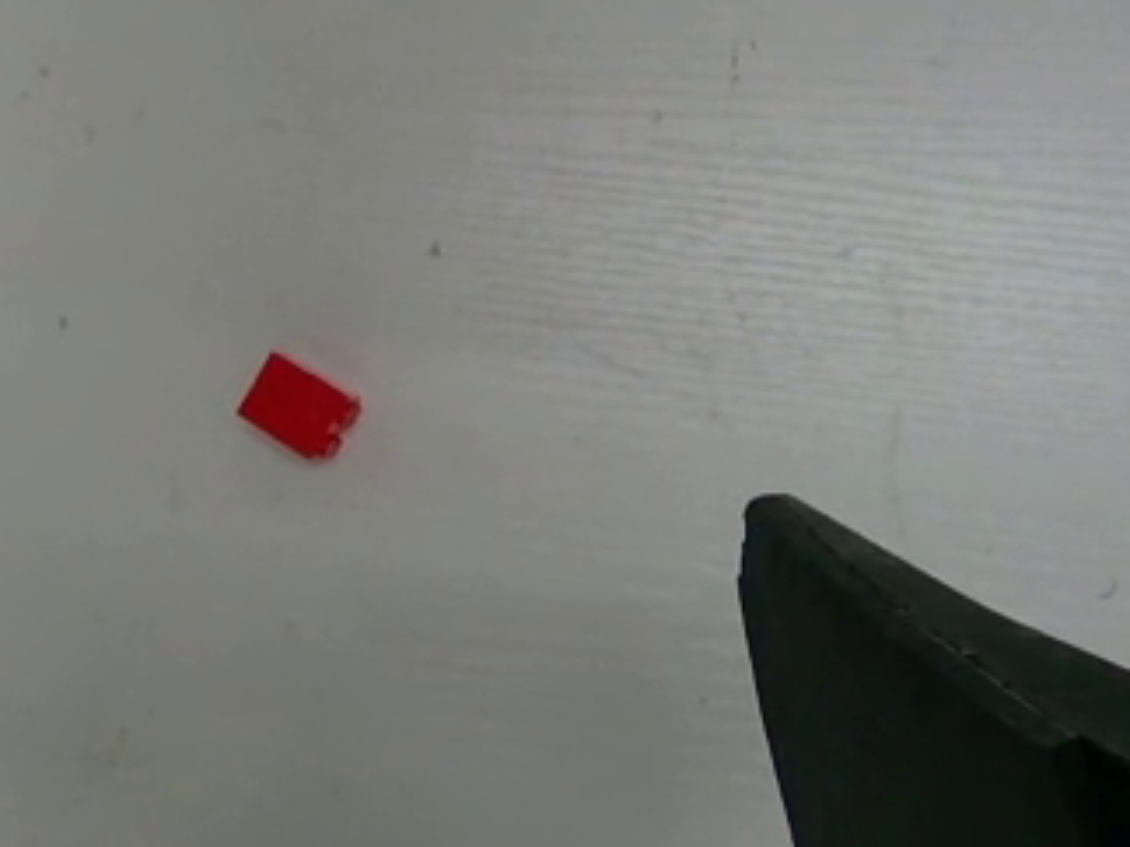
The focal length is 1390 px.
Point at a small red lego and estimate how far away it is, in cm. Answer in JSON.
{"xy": [306, 414], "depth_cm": 29.4}
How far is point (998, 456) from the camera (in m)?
0.282
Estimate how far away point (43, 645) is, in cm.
31.3
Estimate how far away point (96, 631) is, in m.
0.312
